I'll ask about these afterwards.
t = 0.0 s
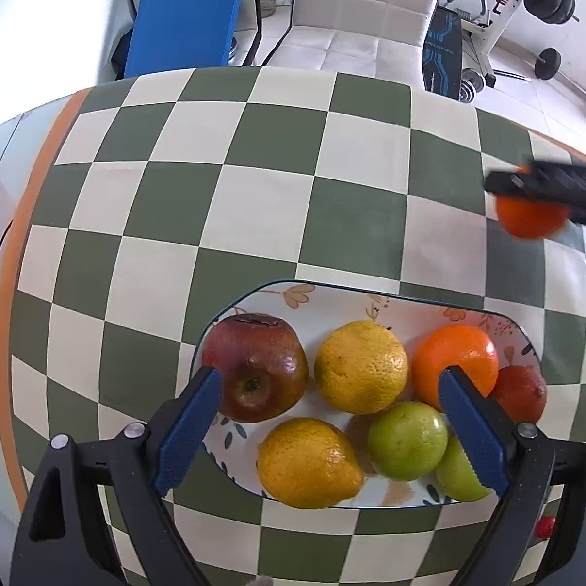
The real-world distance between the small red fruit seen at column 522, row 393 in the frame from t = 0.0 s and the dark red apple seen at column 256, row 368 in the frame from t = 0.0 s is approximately 17.0 centimeters.
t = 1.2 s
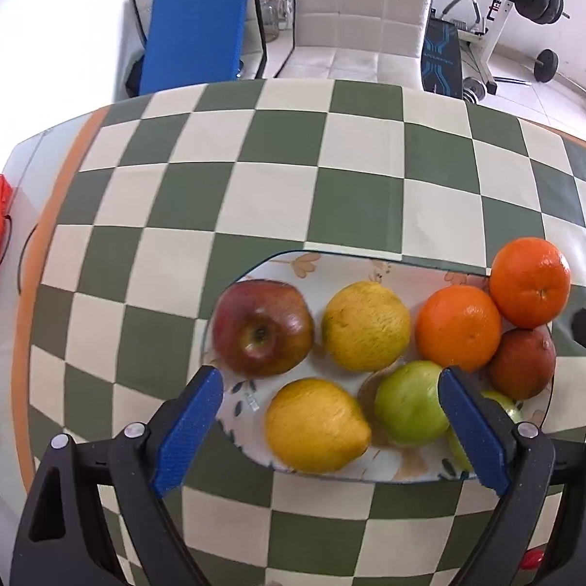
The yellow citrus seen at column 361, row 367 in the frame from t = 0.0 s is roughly 5.4 centimeters across.
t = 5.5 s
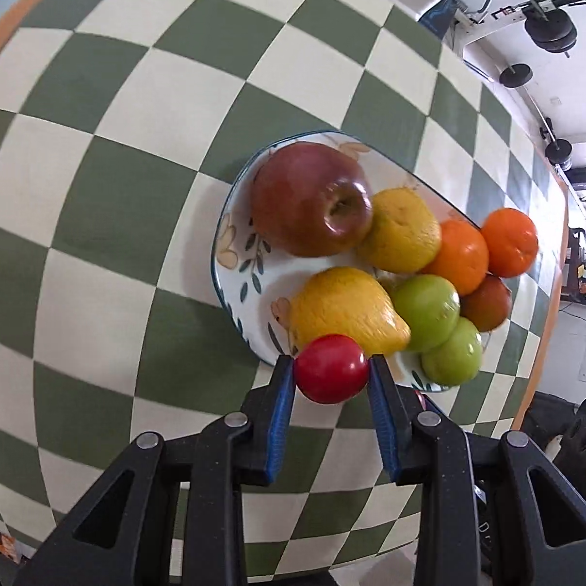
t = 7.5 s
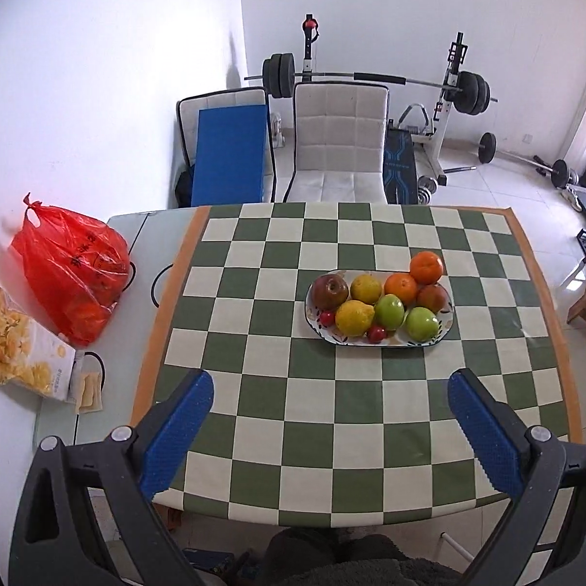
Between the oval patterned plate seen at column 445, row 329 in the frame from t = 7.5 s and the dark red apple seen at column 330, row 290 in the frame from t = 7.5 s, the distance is 21.7 centimeters.
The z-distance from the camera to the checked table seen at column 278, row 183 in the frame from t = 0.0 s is 22.6 centimeters.
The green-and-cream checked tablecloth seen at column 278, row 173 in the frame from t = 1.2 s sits 25.1 centimeters from the camera.
